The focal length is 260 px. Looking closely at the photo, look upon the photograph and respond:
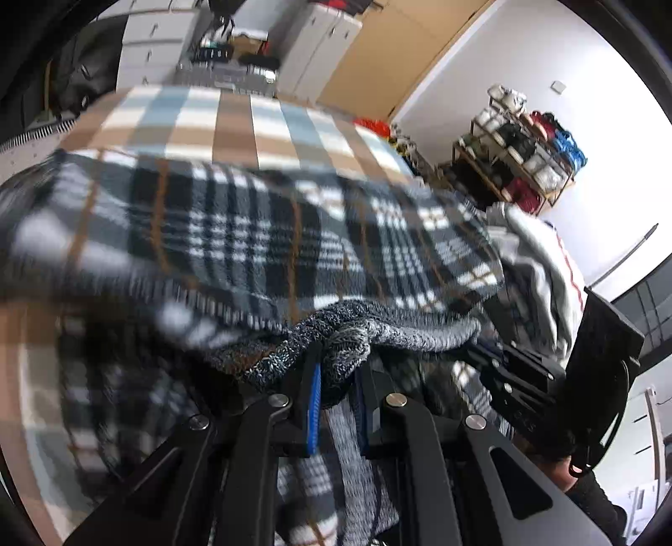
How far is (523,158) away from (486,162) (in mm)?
250

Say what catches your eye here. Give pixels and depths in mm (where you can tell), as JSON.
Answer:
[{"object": "plaid fleece garment", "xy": [261, 240]}, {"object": "loaded shelf rack", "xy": [521, 156], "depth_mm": 931}]

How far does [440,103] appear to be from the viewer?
1.551 metres

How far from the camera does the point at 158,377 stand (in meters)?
0.130

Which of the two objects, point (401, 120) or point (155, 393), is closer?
point (155, 393)

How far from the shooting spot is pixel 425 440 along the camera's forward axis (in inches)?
2.18

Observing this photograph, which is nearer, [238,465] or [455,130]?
[238,465]

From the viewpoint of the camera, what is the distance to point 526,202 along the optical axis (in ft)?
3.317

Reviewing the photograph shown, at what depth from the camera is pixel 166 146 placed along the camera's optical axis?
23.8 cm

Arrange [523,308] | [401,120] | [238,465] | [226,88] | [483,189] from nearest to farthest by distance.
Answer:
[238,465], [523,308], [226,88], [483,189], [401,120]

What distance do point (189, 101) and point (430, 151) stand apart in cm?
189.0

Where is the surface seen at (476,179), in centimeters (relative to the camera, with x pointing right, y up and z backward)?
(84.2, 65.0, -128.4)

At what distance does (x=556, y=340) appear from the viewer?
0.985 ft

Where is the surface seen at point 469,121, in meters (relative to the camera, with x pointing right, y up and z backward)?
(0.954, 1.183, -1.381)

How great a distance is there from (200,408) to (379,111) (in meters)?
2.304

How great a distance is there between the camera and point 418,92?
5.358ft

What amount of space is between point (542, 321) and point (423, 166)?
5.058 feet

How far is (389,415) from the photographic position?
7.0 centimetres
